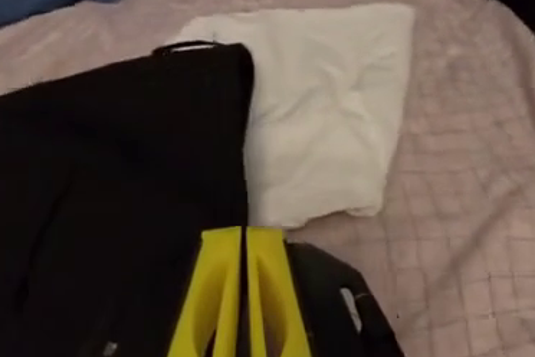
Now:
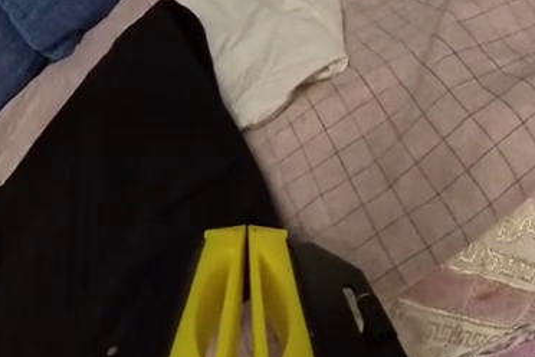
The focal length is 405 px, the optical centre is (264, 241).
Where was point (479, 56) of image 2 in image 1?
[508, 290]
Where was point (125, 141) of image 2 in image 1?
[122, 170]
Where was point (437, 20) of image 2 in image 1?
[487, 222]
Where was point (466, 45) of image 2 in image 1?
[502, 271]
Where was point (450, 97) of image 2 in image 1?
[463, 327]
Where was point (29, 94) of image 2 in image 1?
[53, 22]
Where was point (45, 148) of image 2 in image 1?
[39, 115]
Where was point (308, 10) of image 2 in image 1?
[366, 124]
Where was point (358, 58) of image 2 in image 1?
[393, 210]
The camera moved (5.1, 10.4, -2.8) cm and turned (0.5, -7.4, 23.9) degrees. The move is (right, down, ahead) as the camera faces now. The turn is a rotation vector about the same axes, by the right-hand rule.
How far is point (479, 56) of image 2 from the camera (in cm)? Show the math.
In image 1: (508, 290)
Lens distortion: too large to triangulate
Estimated depth ~ 29.0 cm
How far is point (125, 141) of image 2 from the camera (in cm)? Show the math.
In image 1: (122, 170)
Lens distortion: too large to triangulate
Estimated depth ~ 46.4 cm
